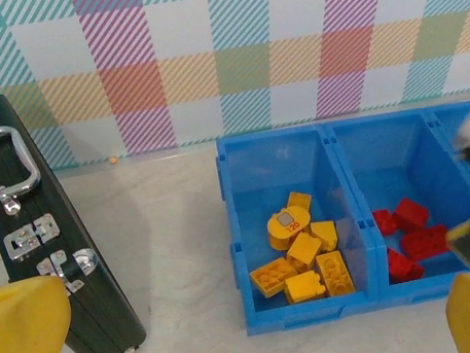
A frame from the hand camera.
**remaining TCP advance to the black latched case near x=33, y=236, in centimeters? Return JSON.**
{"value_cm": 20.1}

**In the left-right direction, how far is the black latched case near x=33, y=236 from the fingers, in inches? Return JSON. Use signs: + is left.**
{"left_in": 7.3}

